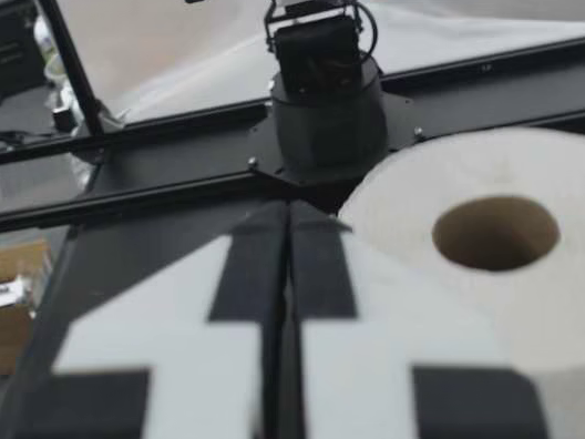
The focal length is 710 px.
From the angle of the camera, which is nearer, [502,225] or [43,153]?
[502,225]

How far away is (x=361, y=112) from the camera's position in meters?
0.81

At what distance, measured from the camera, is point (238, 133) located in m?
0.97

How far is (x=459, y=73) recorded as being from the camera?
3.257 feet

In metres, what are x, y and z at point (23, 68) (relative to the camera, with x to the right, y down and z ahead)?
(-1.353, -0.763, 3.531)

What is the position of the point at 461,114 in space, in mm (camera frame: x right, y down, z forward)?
(216, -134, 907)

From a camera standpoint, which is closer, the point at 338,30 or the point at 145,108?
the point at 338,30

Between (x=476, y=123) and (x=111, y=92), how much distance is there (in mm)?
542

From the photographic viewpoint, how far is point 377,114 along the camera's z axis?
82.9 centimetres

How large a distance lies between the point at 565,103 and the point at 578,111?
4.6 centimetres

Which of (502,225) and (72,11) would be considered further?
(72,11)

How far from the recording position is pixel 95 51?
1.03 m

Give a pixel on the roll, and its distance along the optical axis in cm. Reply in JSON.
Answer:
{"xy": [502, 237], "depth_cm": 29.3}

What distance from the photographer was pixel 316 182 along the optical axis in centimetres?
79.8

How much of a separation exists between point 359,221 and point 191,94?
85.4cm

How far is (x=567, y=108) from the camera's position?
0.87 meters

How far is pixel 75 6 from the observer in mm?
973

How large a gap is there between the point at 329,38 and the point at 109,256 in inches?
13.49
